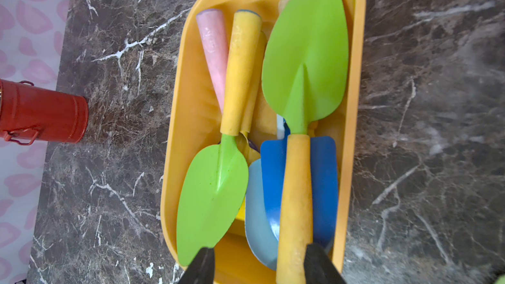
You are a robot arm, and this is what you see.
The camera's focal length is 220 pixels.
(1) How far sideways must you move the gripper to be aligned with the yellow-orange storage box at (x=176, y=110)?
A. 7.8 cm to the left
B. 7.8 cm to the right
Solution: A. 7.8 cm to the left
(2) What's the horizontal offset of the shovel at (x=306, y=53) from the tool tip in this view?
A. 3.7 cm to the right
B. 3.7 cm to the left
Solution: A. 3.7 cm to the right
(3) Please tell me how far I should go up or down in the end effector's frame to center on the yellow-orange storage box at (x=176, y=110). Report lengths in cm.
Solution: 1.5 cm up.
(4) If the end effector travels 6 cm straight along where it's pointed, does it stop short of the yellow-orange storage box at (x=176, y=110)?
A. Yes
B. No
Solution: A. Yes
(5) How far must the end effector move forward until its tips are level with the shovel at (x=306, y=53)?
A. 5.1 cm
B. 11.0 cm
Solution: B. 11.0 cm
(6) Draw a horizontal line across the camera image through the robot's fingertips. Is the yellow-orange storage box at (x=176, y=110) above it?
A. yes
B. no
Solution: A. yes
